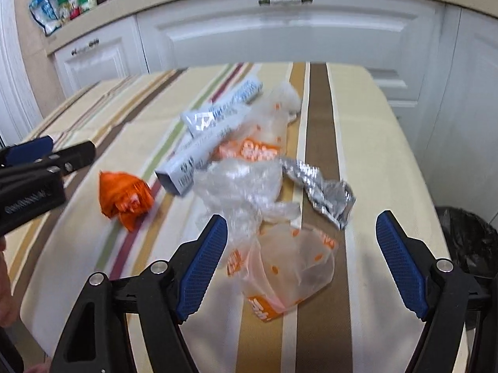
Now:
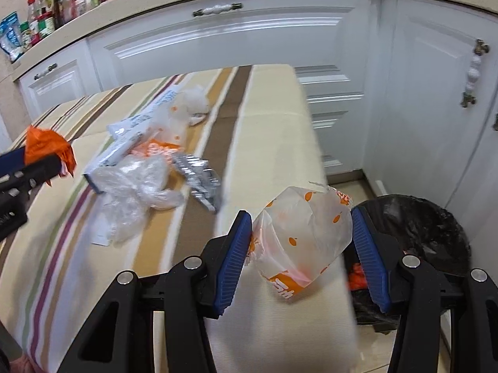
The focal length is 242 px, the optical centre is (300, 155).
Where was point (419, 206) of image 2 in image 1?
[468, 219]
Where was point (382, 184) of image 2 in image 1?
hidden
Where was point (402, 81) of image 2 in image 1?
[460, 95]
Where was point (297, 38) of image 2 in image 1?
[362, 40]
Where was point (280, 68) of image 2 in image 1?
[357, 71]
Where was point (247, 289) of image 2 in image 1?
[388, 309]
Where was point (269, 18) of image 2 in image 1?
[337, 16]
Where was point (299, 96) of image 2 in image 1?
[387, 105]
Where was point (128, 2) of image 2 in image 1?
out of view
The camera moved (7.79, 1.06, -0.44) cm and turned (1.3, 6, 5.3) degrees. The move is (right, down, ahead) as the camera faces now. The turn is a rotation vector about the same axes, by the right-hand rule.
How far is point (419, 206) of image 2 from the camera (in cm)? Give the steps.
In image 1: (468, 219)
Lens distortion: too large to triangulate
Depth by eye ≈ 45.4 cm
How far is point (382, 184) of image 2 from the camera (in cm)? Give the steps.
In image 1: hidden, so can't triangulate
Depth by eye ≈ 75.4 cm
